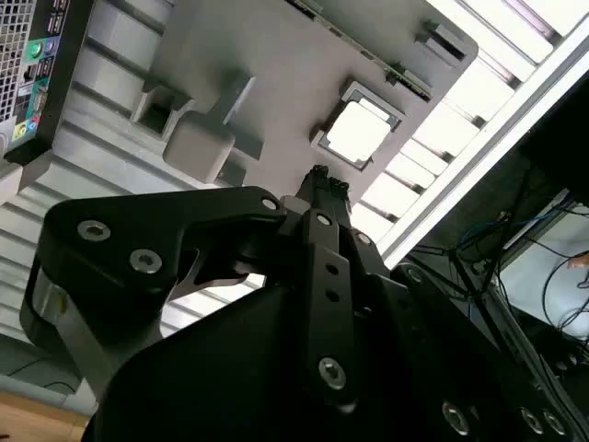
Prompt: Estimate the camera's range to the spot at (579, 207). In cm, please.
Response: 115.1

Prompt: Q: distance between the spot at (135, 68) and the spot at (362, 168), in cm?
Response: 21.1

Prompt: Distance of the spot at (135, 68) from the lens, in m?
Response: 0.303

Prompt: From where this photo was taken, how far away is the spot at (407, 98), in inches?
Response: 11.9

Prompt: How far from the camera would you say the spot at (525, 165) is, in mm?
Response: 1246

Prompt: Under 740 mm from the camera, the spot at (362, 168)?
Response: yes

